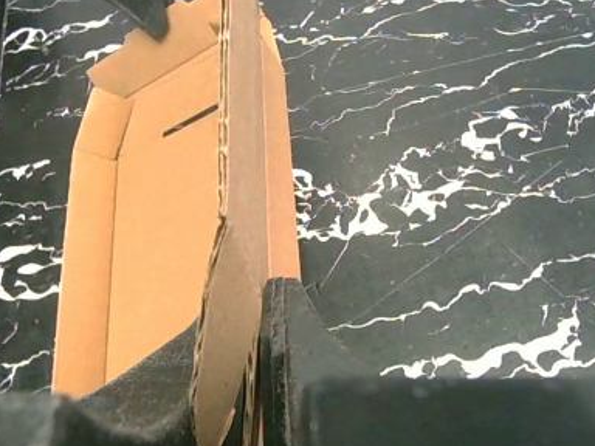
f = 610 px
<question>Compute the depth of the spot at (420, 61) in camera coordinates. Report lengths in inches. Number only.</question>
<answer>15.8</answer>
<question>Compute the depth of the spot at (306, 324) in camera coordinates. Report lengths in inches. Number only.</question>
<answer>4.4</answer>
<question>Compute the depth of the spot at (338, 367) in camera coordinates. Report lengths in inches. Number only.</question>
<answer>3.5</answer>
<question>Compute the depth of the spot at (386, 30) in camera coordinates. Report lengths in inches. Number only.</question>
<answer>16.6</answer>
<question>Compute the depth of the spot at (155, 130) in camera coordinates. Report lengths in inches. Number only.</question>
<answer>14.8</answer>
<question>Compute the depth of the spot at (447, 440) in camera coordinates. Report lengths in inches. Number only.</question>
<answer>1.3</answer>
